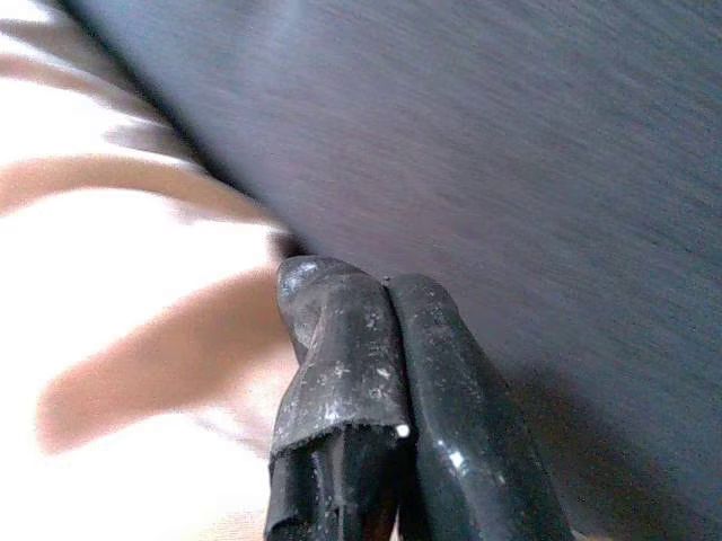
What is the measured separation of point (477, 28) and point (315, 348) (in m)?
0.09

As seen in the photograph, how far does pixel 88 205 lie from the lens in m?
0.14

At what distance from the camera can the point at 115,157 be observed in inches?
6.40

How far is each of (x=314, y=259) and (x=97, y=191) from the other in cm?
9.3

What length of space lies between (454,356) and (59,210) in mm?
130

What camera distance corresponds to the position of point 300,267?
3.99 inches

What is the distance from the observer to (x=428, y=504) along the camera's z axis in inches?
2.15

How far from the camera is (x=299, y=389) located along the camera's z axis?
60mm

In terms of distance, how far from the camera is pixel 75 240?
133mm

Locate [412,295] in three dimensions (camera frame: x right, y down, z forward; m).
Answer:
(0.009, 0.005, 0.075)

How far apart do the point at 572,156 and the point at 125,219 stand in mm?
132

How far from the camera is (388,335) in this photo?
66 mm

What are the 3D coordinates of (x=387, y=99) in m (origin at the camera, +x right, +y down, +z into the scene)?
(0.008, -0.049, 0.131)

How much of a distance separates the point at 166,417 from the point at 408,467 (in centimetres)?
6.9

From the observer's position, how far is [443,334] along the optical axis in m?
0.07

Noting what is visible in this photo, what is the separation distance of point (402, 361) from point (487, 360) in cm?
1.2

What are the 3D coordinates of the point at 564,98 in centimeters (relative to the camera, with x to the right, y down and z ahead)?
(4.8, -4.0, 10.6)

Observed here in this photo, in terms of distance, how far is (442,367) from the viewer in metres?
0.06
